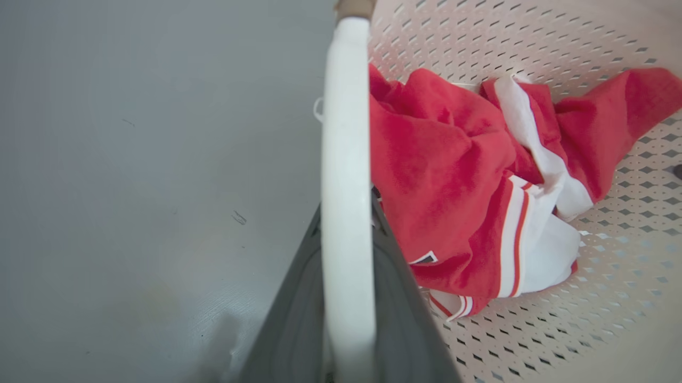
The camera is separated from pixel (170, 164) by 215 millimeters.
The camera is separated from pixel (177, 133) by 217 millimeters.
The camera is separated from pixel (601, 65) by 175 millimeters.
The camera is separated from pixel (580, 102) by 183 millimeters.
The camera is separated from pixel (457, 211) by 124 millimeters.
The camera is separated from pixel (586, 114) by 178 millimeters.
